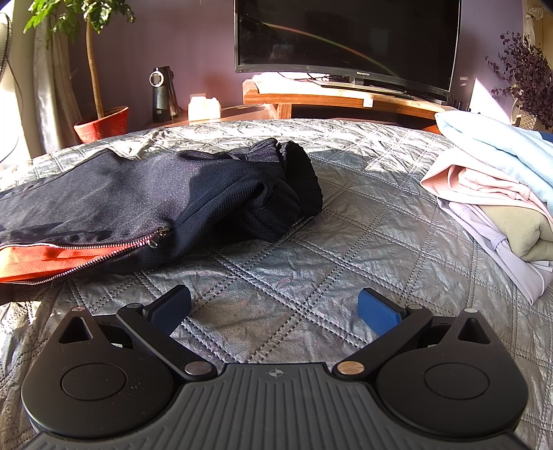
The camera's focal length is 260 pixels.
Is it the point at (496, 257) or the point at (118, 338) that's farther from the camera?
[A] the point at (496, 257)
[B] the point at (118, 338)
A
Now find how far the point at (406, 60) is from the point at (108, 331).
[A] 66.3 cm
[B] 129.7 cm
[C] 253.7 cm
B
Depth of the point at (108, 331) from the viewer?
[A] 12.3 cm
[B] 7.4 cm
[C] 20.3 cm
B
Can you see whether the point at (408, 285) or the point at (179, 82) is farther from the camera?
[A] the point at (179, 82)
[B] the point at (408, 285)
A
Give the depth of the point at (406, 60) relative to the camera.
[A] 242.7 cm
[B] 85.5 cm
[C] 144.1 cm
B
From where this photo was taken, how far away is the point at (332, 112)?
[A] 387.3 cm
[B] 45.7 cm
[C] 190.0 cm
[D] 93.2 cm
D
